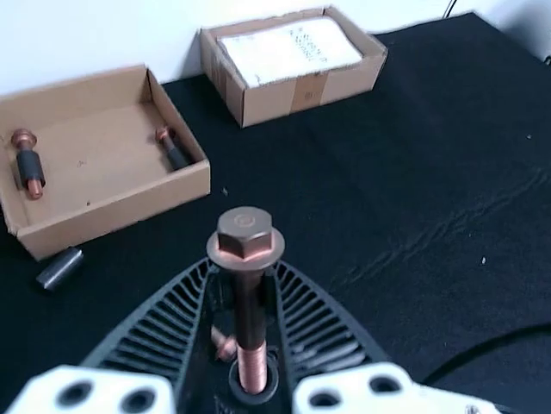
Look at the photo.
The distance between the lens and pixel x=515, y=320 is 13.0 inches.
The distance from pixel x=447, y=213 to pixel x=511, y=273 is 3.0 inches.
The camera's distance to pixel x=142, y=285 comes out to 11.9 inches.
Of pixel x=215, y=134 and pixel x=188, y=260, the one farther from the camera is pixel x=215, y=134.
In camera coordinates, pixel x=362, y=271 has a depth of 13.3 inches.
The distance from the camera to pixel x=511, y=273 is 14.0 inches.
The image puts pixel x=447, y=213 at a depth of 15.2 inches.
